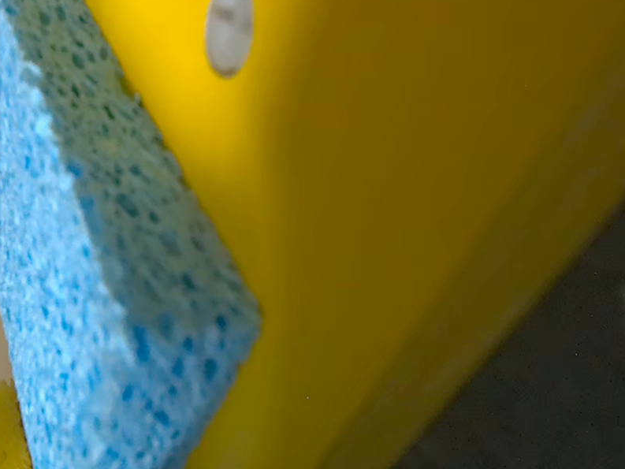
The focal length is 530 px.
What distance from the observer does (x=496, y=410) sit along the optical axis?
0.180 ft

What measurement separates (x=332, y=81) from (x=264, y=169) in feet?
0.041

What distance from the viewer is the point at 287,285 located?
59 mm

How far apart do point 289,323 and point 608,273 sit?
2.6 cm

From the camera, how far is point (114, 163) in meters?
0.068

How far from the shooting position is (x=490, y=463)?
56mm

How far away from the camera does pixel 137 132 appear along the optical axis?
0.074m

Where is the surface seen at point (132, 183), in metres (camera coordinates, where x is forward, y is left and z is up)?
(0.067, 0.023, 0.006)

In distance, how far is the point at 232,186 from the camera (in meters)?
0.063

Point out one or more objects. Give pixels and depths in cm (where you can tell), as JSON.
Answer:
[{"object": "blue sponge", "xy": [98, 266], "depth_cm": 5.7}, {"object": "shelf", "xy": [425, 144]}]

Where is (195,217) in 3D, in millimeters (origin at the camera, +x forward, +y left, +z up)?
(68, 15, 2)

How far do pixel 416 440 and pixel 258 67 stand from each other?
1.57 inches

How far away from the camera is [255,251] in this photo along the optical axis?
0.062 m

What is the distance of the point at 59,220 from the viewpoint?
68 mm
